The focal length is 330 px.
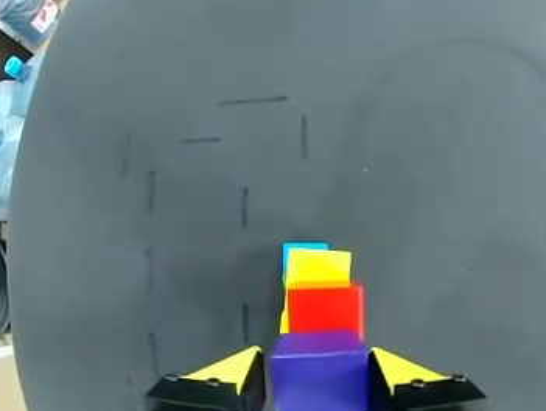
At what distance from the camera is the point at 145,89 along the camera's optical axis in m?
0.287

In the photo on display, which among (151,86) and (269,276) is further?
(151,86)

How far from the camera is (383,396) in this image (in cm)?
7.2

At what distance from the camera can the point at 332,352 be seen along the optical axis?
0.300ft

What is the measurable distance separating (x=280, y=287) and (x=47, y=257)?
245mm

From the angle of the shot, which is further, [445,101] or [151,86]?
[151,86]

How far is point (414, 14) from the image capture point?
26.1 centimetres

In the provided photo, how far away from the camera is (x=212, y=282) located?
0.249m

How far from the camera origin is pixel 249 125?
0.867 ft

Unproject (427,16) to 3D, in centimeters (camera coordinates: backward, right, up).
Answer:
(-25.9, 14.5, 19.2)

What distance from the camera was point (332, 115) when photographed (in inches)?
10.06

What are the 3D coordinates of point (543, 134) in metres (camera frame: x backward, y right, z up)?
(-0.226, 0.251, 0.073)

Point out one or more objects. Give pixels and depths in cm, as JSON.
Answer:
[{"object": "red cube", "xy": [325, 309], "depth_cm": 12.2}, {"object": "purple cube", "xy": [318, 385], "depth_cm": 9.0}]

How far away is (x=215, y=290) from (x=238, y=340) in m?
0.043

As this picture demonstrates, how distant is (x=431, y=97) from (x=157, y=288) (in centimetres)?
28.2

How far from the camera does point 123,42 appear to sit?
0.997 feet

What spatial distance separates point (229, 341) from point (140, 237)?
0.114 meters

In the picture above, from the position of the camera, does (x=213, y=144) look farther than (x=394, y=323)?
Yes
